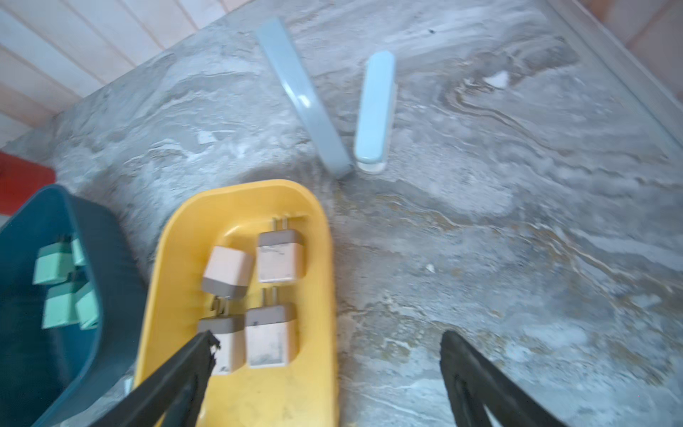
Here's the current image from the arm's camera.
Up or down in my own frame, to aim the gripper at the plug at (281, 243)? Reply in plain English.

Shift down.

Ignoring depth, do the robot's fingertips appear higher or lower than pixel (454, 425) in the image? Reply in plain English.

The robot's fingertips are higher in the image.

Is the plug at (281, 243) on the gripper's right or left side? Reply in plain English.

Looks like left.

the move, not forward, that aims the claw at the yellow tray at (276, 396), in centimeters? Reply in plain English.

Jog 5.2cm left and 15.4cm down.

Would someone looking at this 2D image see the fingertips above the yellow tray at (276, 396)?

Yes.

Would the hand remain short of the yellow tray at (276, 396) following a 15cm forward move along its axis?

No.

